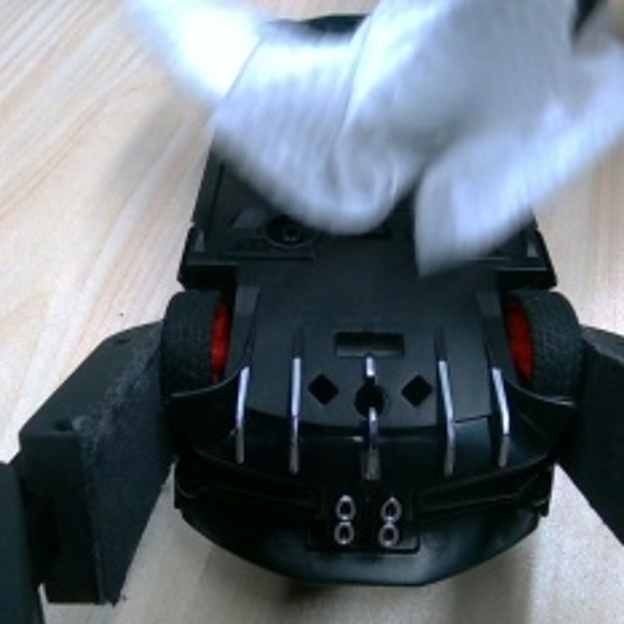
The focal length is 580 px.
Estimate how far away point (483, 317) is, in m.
0.086
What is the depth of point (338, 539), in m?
0.079
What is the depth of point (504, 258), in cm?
9.3
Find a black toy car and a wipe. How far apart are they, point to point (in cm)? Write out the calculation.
Black toy car: pixel (370, 381), depth ~ 8.0 cm
Wipe: pixel (461, 103), depth ~ 9.5 cm
Gap in the image plane ~ 4.7 cm
Depth gap = 9.5 - 8.0 = 1.5 cm
Total distance = sqrt(gap in the image plane**2 + depth gap**2) = sqrt(4.7**2 + 1.5**2) = 4.9 cm
